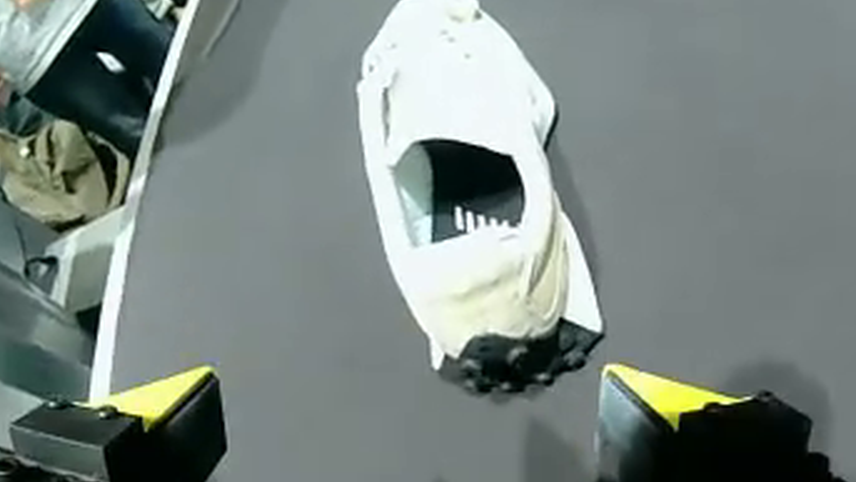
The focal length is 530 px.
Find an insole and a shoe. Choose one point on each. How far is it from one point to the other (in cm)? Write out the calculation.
Insole: at (480, 193), depth ≈ 28.9 cm
Shoe: at (457, 111), depth ≈ 24.8 cm
Offset in the image plane ≈ 4.2 cm
Depth offset = 28.9 - 24.8 = 4.1 cm
Distance = √(offset in the image plane² + depth offset²) = √(4.2² + 4.1²) = 5.9 cm
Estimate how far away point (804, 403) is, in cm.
19.0
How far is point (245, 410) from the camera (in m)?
0.324
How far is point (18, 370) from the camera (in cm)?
52.2
